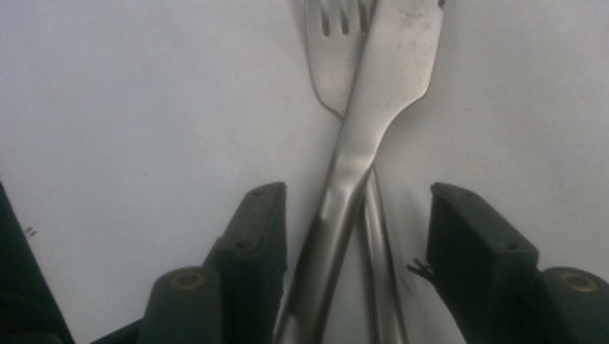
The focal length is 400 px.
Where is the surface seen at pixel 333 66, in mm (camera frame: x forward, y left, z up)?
(123, -9, 33)

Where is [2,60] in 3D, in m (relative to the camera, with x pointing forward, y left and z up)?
(0.129, 0.094, 0.035)

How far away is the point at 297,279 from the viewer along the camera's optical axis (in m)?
0.108

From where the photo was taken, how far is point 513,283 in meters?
0.067

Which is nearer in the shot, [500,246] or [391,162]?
[500,246]

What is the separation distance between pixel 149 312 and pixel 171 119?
0.076 metres

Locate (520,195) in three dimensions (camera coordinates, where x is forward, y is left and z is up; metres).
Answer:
(0.114, -0.064, -0.007)

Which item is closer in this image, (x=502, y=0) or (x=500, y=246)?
(x=500, y=246)

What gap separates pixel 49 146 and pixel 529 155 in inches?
5.72

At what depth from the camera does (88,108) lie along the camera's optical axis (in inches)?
4.90

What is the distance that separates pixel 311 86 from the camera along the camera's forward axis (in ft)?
0.404

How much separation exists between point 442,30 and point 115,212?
0.115 m

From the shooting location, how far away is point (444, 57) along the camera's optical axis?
12.3 cm

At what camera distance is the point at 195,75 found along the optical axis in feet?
0.410

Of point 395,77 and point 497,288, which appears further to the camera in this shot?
point 395,77

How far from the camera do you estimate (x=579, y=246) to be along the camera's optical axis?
0.111 metres

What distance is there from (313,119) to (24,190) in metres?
0.089

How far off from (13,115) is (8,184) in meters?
0.022

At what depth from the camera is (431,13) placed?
0.117 meters

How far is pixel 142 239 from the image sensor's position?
4.58 inches
